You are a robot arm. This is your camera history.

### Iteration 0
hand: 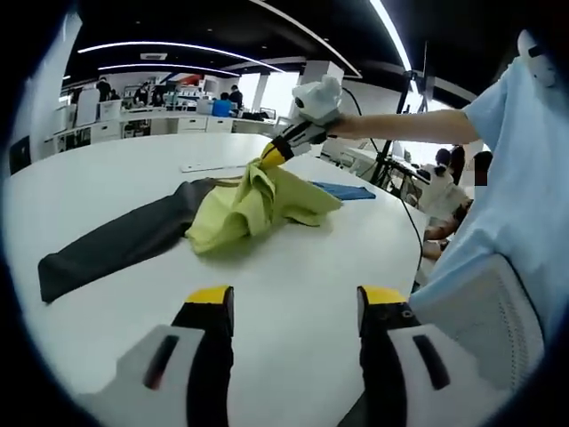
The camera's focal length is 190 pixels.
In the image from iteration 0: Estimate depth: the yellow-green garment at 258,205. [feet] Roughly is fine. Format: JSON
{"result_ft": 1}

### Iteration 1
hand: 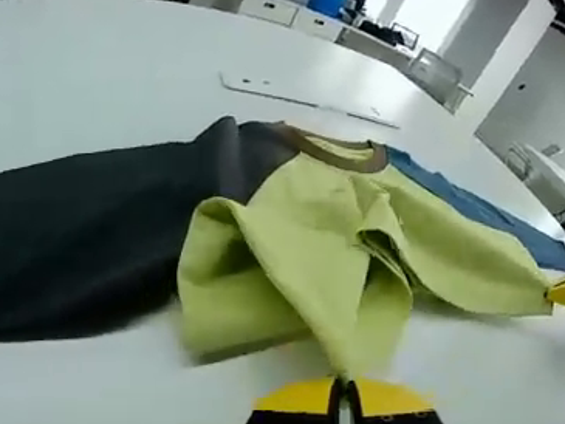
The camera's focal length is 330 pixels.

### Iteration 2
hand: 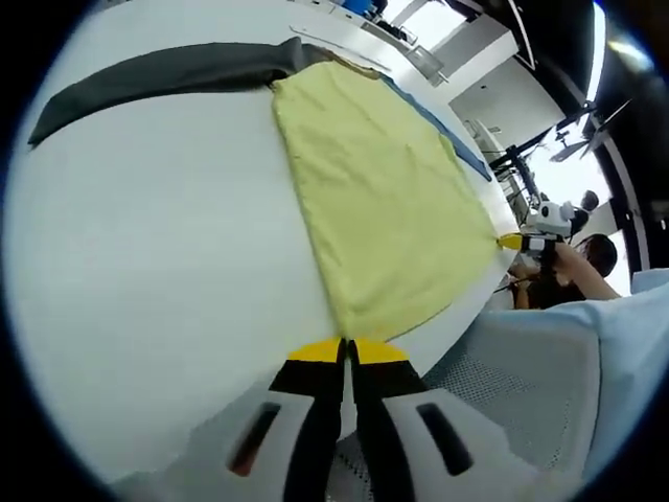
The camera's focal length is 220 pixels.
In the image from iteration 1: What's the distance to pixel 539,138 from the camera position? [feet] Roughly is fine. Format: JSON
{"result_ft": 12}
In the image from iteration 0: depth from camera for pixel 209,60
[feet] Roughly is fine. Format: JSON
{"result_ft": 15}
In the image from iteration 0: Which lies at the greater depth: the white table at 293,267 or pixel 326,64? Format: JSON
{"result": "pixel 326,64"}
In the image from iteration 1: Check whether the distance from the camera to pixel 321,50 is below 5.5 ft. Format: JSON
{"result": true}
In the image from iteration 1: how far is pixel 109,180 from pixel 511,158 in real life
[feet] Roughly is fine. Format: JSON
{"result_ft": 11}
